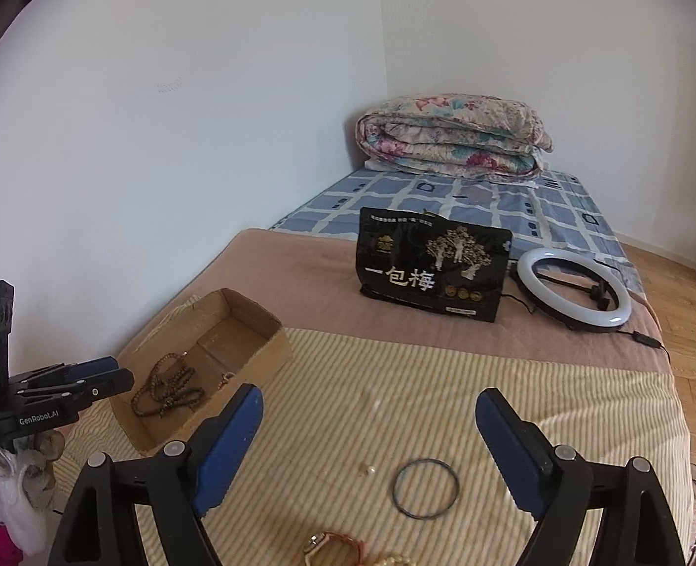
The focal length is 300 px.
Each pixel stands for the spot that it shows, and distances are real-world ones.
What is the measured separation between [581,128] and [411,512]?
64.59 inches

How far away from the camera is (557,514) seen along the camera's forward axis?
0.04 meters

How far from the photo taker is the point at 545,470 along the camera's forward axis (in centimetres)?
5.5

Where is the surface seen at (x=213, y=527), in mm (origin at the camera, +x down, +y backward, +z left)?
(260, -226, 154)

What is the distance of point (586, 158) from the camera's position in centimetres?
106.6

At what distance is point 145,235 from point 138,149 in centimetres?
17.1

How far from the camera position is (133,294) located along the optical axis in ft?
1.64

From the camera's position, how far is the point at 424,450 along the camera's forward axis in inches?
11.29

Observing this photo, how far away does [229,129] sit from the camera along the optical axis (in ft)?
2.06

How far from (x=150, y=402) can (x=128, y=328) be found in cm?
21.9

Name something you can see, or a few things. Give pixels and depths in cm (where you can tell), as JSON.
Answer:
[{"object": "ring light", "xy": [576, 289]}, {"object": "watch", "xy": [334, 555], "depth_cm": 20.3}, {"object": "small bead", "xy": [369, 469], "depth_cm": 27.5}, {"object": "folded floral quilt", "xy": [453, 133], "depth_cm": 96.5}, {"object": "dark bangle", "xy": [426, 489]}, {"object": "cardboard box", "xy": [270, 351], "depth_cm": 37.1}]

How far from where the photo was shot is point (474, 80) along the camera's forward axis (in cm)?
113.6

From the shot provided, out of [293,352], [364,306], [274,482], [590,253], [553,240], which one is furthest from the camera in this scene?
[553,240]

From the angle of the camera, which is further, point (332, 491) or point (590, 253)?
point (590, 253)

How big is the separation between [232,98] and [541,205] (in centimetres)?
93.9

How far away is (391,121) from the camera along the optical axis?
101.4 cm

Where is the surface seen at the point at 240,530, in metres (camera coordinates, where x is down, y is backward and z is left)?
(0.256, -0.226, 0.119)

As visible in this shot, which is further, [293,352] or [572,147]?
[572,147]
